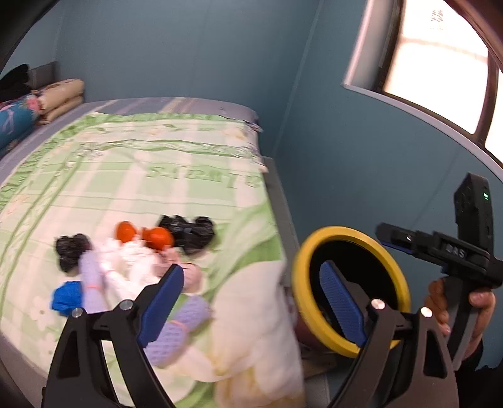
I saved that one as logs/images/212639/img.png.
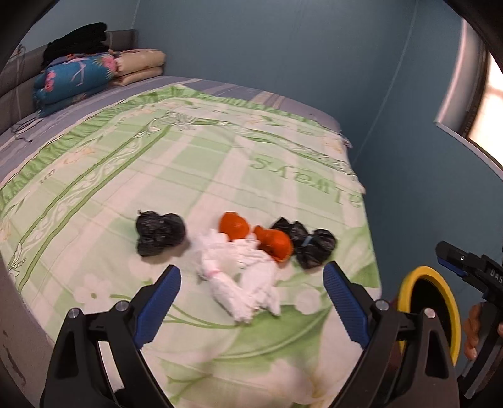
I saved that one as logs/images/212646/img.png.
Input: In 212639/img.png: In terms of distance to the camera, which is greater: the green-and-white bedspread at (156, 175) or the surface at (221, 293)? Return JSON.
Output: {"estimate": "green-and-white bedspread at (156, 175)"}
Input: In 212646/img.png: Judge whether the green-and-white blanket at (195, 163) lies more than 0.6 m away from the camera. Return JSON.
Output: {"estimate": false}
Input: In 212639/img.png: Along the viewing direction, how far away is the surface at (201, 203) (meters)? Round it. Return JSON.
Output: {"estimate_m": 0.45}
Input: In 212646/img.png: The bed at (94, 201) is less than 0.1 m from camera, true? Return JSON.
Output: {"estimate": false}
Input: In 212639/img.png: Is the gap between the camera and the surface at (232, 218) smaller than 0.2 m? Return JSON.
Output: {"estimate": false}
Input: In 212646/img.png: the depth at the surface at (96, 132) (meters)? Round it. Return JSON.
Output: {"estimate_m": 0.50}
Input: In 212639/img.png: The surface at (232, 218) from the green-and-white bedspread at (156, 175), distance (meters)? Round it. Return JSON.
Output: {"estimate_m": 0.26}
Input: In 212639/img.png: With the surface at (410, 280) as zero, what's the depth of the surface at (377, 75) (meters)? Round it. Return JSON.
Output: {"estimate_m": 0.29}
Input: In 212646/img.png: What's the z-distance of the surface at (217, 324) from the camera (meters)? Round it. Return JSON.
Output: {"estimate_m": 0.22}
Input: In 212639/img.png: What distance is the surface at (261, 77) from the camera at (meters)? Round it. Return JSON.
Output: {"estimate_m": 1.34}
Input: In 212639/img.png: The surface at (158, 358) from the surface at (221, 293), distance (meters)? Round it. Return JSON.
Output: {"estimate_m": 0.15}
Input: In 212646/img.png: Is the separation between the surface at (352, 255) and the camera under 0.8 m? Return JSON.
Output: {"estimate": true}
